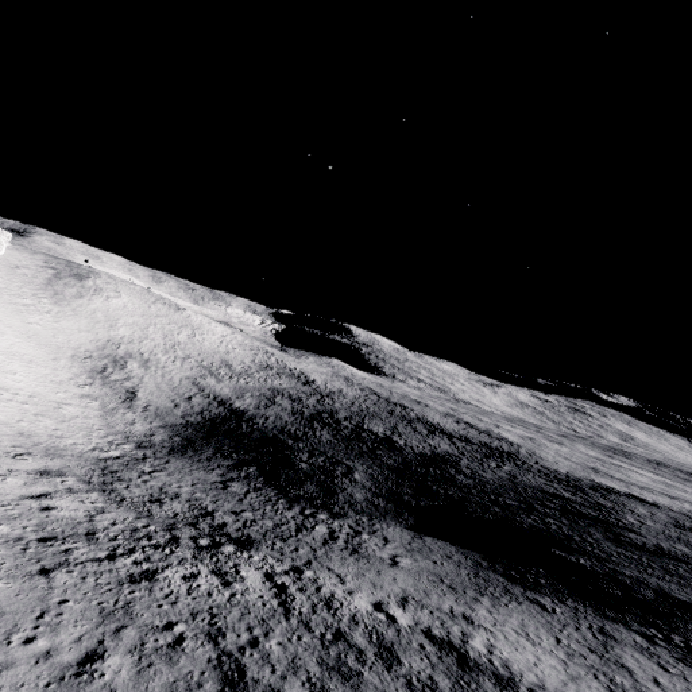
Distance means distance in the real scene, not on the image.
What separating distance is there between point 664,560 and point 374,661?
31808mm

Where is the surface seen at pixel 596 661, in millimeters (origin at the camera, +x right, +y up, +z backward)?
(10201, -12862, -17534)

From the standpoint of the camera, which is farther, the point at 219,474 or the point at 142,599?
the point at 219,474

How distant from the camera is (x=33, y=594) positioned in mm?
13037

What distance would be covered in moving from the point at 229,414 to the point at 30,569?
5019 cm

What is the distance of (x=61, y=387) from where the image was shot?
172 feet

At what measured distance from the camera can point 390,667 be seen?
13953 mm

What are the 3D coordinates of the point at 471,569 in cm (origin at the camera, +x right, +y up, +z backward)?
(800, -1432, -2752)

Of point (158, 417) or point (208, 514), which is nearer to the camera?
point (208, 514)

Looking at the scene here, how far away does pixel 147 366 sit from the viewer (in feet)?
229

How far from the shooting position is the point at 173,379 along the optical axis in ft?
228

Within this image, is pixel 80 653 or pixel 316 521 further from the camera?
pixel 316 521

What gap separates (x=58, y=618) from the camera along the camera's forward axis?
1214cm

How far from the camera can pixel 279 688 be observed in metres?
11.5

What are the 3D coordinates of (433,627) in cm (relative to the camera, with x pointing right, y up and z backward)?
(363, -1167, -1788)

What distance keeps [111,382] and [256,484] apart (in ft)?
108

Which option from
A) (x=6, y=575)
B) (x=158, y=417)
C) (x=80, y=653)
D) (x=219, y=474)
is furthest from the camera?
(x=158, y=417)

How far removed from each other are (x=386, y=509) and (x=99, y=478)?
23.6 metres

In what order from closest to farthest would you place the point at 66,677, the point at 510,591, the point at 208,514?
the point at 66,677, the point at 510,591, the point at 208,514

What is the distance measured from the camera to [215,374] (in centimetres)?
7874

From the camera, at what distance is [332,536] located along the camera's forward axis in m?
29.7

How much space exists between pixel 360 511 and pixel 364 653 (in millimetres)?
23916

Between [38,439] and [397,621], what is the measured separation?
3357cm
